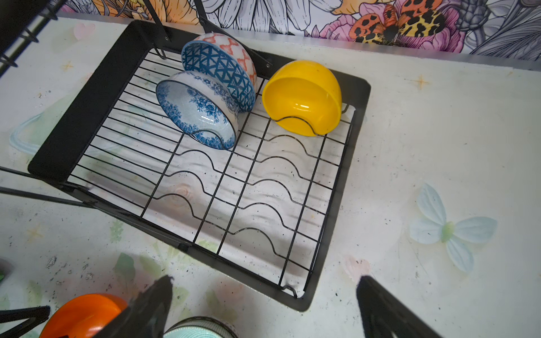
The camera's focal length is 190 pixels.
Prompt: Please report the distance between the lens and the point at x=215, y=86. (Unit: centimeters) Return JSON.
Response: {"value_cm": 22.7}

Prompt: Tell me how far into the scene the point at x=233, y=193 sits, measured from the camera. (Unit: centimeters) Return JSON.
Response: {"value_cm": 29.3}

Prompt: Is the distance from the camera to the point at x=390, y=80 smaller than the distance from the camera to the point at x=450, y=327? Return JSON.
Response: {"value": false}

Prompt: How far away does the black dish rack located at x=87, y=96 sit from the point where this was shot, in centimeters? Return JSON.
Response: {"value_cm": 29.8}

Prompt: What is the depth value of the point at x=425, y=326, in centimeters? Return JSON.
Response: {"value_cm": 6.4}

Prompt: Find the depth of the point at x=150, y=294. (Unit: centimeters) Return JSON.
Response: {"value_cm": 7.8}

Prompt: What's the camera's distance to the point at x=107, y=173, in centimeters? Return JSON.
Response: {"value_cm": 32.2}

